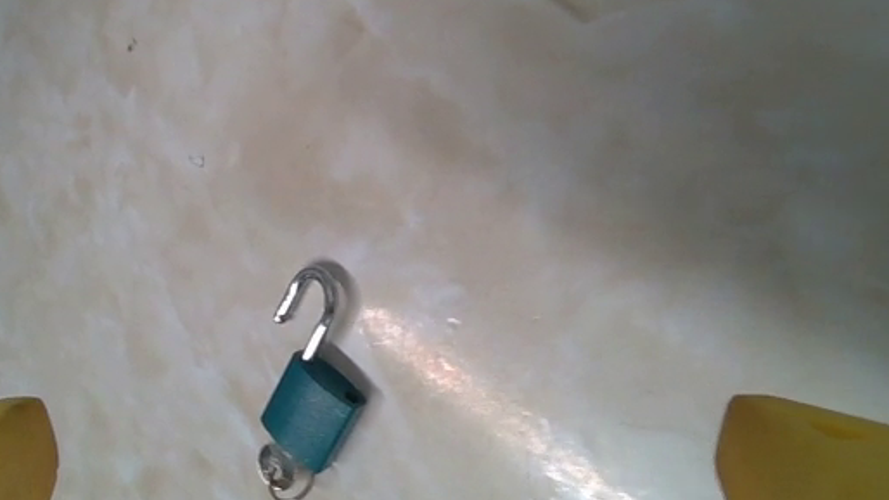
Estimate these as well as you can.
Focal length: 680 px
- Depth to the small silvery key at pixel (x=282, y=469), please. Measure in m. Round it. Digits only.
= 0.20
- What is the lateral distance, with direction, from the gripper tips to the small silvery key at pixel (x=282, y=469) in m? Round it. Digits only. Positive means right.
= -0.03
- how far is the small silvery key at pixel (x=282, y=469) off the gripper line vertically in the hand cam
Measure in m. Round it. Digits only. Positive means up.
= -0.09
